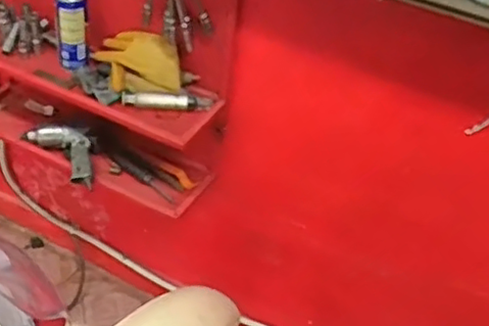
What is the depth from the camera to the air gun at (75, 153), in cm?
146.7
